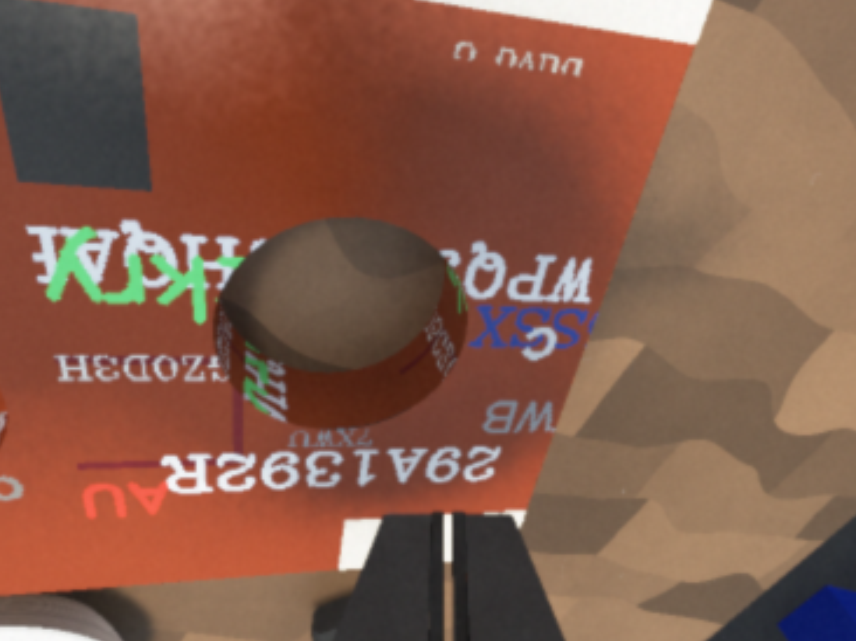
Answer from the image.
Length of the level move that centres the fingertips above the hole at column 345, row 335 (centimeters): 1.1
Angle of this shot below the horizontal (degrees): 55
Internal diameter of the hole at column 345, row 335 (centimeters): 4.4
